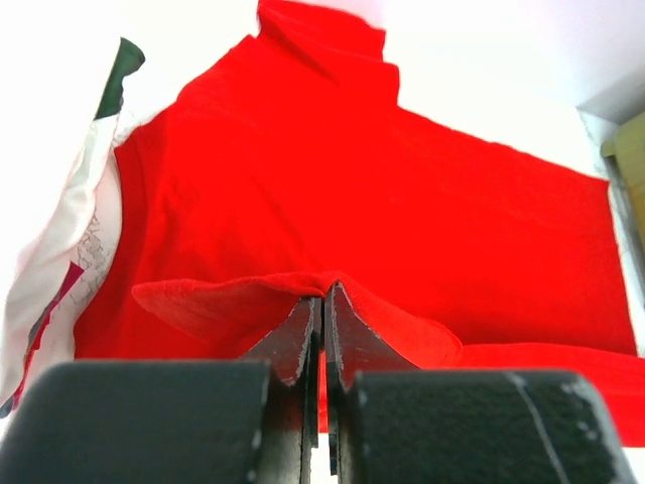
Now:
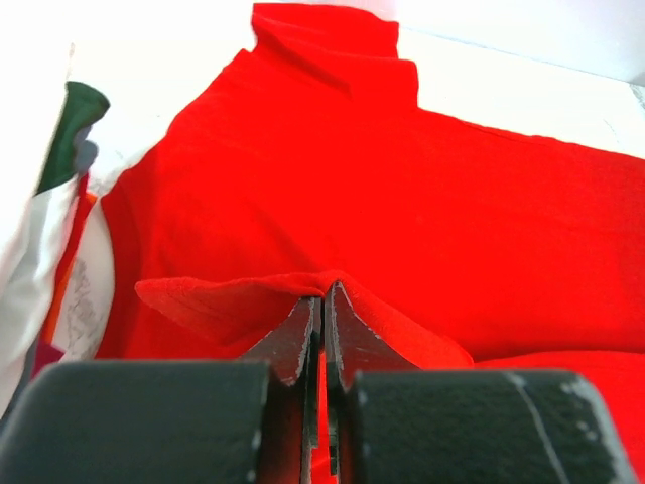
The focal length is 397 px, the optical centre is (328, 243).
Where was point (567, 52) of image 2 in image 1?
[528, 75]
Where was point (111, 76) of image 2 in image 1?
hidden
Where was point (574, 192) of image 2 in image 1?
[525, 193]
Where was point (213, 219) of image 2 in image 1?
[214, 179]
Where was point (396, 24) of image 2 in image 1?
[384, 31]
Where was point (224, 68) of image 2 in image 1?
[230, 49]
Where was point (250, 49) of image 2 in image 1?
[255, 35]
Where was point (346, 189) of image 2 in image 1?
[331, 167]
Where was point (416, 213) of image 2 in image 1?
[390, 194]
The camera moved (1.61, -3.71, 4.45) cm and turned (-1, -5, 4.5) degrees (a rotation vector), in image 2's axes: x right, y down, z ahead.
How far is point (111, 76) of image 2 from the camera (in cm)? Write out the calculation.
In image 1: hidden, so can't triangulate
Depth by eye ~ 33.6 cm
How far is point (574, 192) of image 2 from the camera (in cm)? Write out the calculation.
In image 1: (525, 193)
Lens distortion: small
Without the rotation = (525, 193) rotated by (1, 5, -4.5) degrees = (566, 166)
Disparity in y = 166 - 192 = -26 px
Pixels from centre = 166 - 243 = -77 px
Depth = (focal length * move down - pixels from centre * move ahead) / disparity = (397 * (-3.71) - (-77) * 4.45) / (-26) = (-1472.87 - (-342.65)) / (-26) = -1130.22 / (-26) = 43.5 cm
